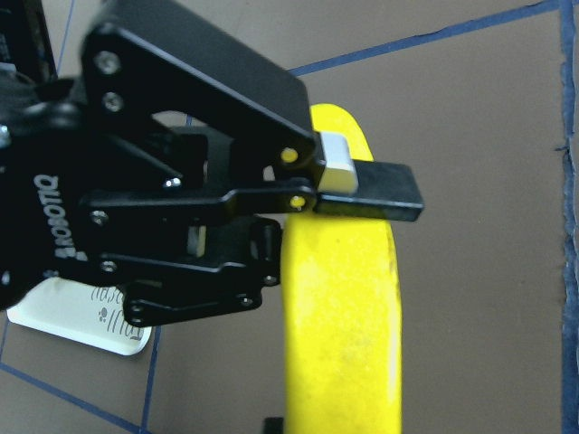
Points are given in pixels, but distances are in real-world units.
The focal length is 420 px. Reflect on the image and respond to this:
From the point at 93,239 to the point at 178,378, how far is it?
35.7 centimetres

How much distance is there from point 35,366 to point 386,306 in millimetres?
669

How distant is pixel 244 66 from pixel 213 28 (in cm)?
1.5

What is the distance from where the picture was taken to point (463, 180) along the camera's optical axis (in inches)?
12.43

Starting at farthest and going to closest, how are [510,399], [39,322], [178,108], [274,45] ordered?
1. [39,322]
2. [274,45]
3. [510,399]
4. [178,108]

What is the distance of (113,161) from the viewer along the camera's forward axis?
118 millimetres

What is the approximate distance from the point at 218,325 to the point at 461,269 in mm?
246

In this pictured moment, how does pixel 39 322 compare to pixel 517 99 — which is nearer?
pixel 517 99

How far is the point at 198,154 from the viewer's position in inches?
5.37

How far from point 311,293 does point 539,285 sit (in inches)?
8.56

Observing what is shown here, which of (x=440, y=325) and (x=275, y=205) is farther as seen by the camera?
(x=440, y=325)

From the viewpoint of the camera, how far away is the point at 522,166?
29.4 cm

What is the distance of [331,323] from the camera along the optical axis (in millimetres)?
123

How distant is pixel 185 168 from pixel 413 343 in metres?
0.248

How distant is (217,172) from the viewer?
5.14 inches

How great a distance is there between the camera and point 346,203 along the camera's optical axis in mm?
130

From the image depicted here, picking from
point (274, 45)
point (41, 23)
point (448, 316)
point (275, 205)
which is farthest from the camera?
point (274, 45)

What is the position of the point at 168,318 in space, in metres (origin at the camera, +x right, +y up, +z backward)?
(-0.048, -0.041, -0.166)

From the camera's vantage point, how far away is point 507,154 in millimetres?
301

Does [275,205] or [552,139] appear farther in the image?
[552,139]

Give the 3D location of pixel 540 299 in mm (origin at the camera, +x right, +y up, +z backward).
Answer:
(163, -55, -273)

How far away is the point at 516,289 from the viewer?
28.2 centimetres

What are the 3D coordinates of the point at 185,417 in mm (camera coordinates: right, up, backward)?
(-108, -208, -430)
